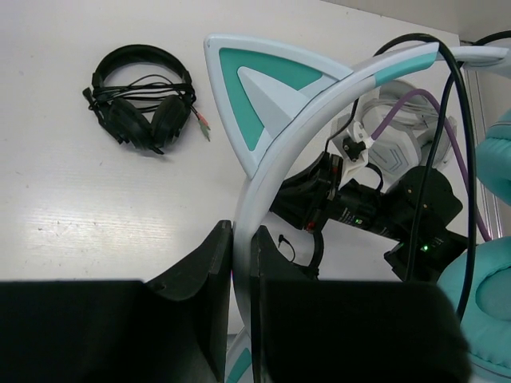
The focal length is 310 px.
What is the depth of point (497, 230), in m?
0.716
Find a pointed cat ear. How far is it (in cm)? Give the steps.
Position in the image: (265, 80)
Edges: (208, 36), (294, 117)
Size in pixels = √((294 - 208)² + (117 - 36)²) = 118 px
Actual size ≈ 4.3 cm
Depth = focal length × actual size / size in pixels = 310 × 4.3 / 118 = 11.3 cm
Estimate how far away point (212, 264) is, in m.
0.094
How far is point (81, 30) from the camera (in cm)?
54.2
